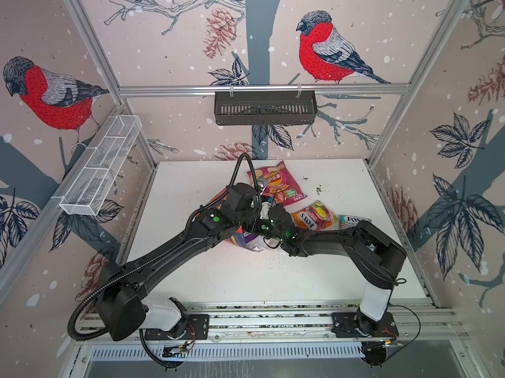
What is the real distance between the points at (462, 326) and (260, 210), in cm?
77.2
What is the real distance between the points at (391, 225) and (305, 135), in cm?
56.7
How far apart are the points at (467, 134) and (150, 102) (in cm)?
115.9
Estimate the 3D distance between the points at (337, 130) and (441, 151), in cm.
44.4
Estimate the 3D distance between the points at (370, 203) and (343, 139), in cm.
34.2
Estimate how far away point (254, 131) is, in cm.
113.7
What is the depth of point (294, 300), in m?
0.81
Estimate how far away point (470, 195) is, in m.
0.69
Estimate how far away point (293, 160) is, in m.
1.22
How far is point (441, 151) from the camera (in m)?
0.79
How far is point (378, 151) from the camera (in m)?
1.20
